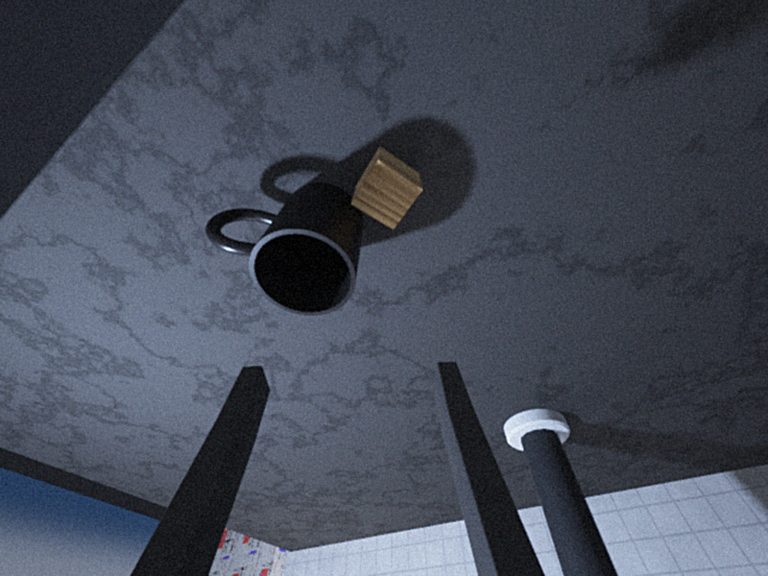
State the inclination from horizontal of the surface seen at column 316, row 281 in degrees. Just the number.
90
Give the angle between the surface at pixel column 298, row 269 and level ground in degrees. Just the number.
90
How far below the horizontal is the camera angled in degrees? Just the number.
53
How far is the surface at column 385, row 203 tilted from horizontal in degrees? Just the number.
0
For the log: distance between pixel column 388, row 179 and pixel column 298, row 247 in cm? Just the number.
11
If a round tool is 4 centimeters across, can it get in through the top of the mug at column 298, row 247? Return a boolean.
True
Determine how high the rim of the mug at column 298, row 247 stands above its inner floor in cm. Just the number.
8
